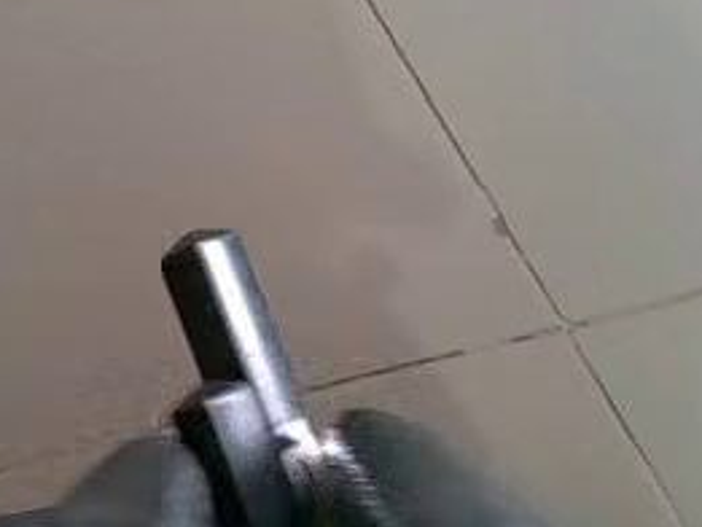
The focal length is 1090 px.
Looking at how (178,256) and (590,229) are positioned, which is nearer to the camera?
(178,256)

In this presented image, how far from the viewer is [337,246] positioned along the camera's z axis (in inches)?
11.72

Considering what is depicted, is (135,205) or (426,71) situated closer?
(426,71)

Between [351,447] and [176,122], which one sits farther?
[176,122]

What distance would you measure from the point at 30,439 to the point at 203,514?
362mm

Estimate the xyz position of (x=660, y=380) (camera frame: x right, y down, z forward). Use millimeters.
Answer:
(76, 30, 285)

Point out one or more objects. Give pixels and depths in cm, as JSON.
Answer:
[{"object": "thin dark utensil", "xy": [229, 361], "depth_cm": 10.6}]

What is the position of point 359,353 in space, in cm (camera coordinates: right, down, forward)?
(0.2, 2.6, 31.8)

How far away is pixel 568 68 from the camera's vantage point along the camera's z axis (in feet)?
0.799

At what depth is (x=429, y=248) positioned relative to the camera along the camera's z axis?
287mm

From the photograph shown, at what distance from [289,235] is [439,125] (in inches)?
2.27

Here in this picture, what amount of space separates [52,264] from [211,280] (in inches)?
9.92

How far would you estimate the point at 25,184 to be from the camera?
332mm

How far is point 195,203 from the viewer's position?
308mm

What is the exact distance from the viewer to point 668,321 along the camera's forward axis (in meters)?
0.273

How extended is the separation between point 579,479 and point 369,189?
105 millimetres

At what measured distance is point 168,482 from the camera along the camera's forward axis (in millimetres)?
85

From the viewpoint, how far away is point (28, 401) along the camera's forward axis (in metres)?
0.407
